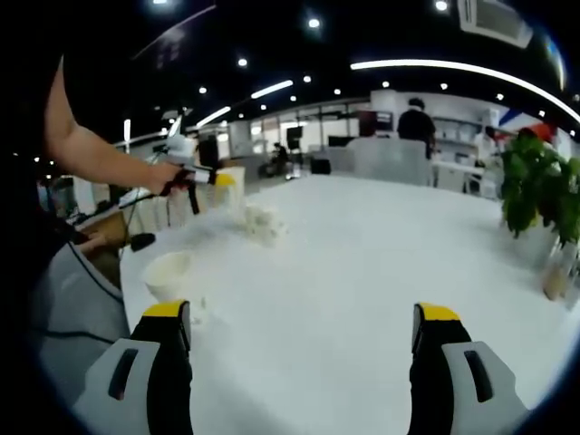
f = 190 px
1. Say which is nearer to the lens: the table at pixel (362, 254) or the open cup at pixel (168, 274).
The open cup
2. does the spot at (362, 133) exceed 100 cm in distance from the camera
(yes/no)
Yes
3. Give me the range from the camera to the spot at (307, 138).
Approx. 552.6 cm
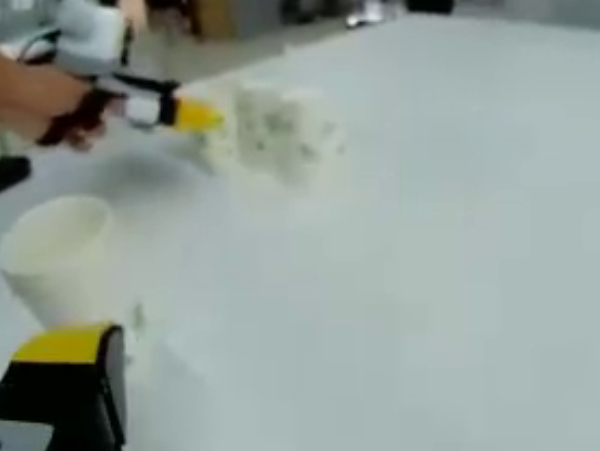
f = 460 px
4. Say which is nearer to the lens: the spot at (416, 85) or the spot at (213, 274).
The spot at (213, 274)
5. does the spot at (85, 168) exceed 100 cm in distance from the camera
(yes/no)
No
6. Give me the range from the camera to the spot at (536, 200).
Approx. 34.1 cm
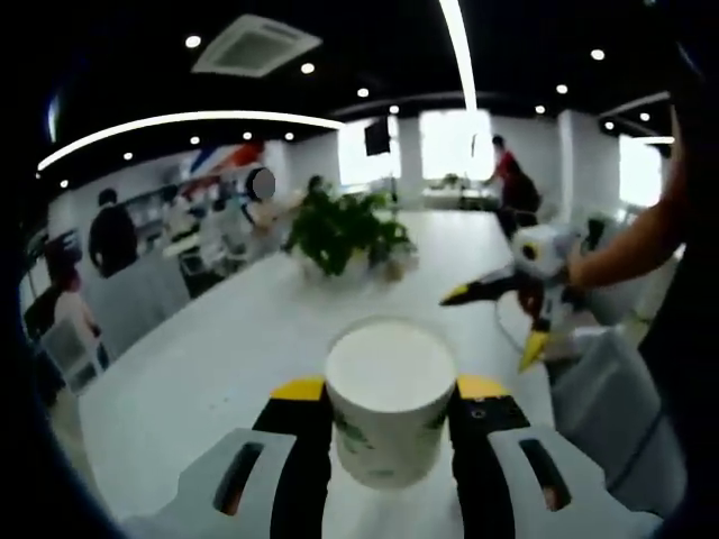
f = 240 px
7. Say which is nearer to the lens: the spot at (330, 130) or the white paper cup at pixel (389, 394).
The white paper cup at pixel (389, 394)
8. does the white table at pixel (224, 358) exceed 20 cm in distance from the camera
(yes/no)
Yes
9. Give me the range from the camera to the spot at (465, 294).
Approx. 33.1 cm
